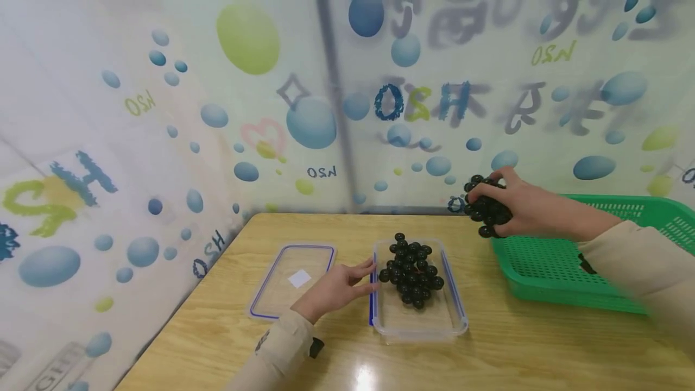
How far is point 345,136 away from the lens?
606 mm

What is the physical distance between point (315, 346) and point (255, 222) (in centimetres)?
45.8

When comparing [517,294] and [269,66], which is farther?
[269,66]

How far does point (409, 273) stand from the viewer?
0.488 meters

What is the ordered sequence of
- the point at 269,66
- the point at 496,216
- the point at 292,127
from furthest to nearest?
1. the point at 292,127
2. the point at 269,66
3. the point at 496,216

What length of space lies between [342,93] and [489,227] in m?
0.402

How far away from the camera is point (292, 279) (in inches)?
22.25

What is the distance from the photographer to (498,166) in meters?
0.605

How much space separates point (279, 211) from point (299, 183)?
0.146 m

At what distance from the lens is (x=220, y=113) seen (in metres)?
0.609

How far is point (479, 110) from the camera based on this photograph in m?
0.536

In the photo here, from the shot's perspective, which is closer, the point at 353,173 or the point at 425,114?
the point at 425,114

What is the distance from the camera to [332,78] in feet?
1.724

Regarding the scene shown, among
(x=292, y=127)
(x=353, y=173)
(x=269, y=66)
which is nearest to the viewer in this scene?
(x=269, y=66)

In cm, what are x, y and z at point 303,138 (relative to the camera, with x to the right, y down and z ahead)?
(-11.9, -15.1, 62.3)

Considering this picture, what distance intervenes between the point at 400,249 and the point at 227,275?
403 mm

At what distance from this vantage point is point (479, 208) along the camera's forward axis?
1.333ft

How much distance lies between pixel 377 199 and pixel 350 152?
177 millimetres

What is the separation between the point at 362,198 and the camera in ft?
2.373

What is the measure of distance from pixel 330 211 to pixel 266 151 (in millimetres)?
260

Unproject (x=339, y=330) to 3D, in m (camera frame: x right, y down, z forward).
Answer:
(-0.024, 0.271, 0.464)

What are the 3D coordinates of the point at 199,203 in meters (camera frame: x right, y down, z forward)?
(-0.363, 0.024, 0.611)

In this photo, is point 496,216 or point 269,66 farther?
point 269,66
